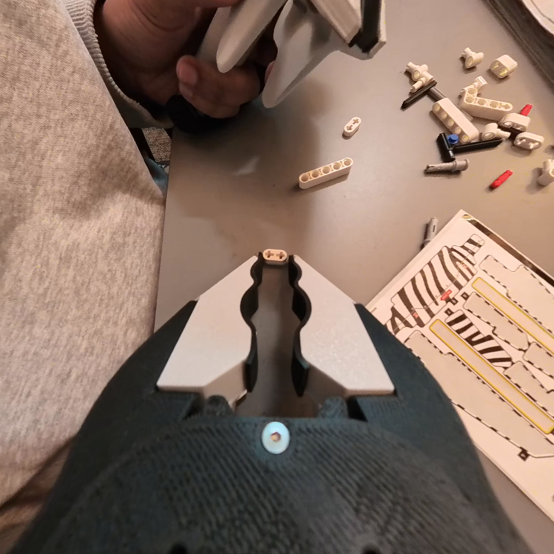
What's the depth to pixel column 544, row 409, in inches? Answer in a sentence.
From the viewpoint of this photo, pixel column 544, row 409 is 4.8 inches away.
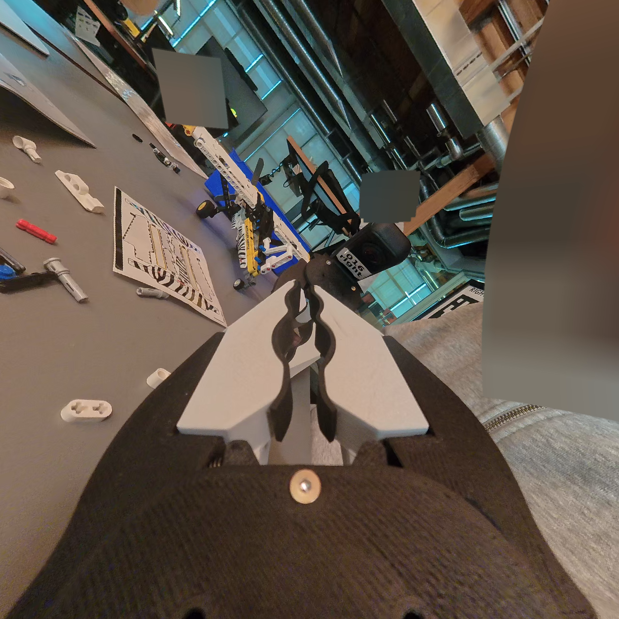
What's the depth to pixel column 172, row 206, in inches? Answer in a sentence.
From the viewpoint of this photo, pixel column 172, row 206 is 13.8 inches away.
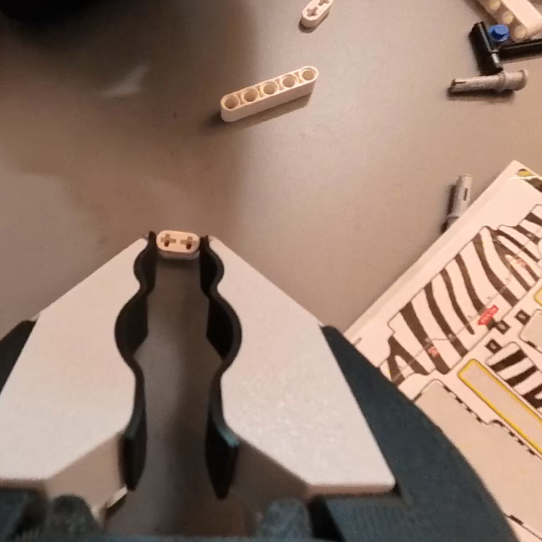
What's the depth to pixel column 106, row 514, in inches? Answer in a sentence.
From the viewpoint of this photo, pixel column 106, row 514 is 5.0 inches away.
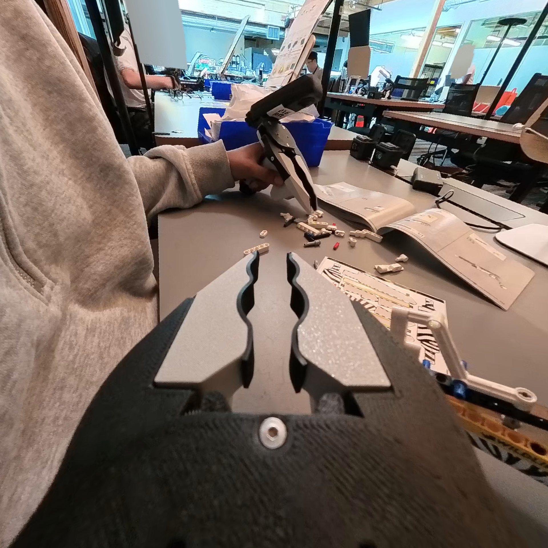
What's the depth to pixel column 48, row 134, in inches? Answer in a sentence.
From the viewpoint of this photo, pixel column 48, row 134 is 7.1 inches away.
